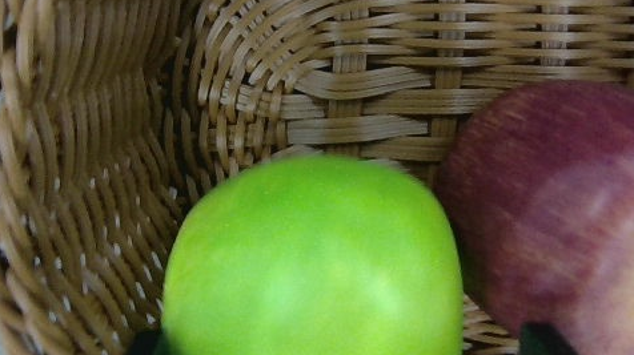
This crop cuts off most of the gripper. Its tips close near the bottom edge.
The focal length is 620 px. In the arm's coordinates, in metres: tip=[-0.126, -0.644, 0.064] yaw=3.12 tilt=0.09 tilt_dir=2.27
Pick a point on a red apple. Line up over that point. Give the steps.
Red apple: at (578, 186)
Going straight down, the gripper lands at: (341, 343)
Offset right in the picture ≈ 0.055 m
Offset up in the picture ≈ 0.043 m
Picture right, in the arm's axes = (cos(yaw), sin(yaw)) = (cos(3.12), sin(3.12)) = (-1.000, 0.022)
Picture up, in the arm's axes = (-sin(yaw), cos(yaw)) = (-0.022, -1.000)
Move = offset right × picture right + offset up × picture up = 0.055 × (-1.000, 0.022) + 0.043 × (-0.022, -1.000) = (-0.056, -0.042) m
Target = tip + move = (-0.126, -0.644) + (-0.056, -0.042) = (-0.182, -0.686) m
Distance to move = √((-0.056)² + (-0.042)²) = 0.070 m
Lined up before the move (within 0.02 m)? 0.070 ≥ 0.02, so no
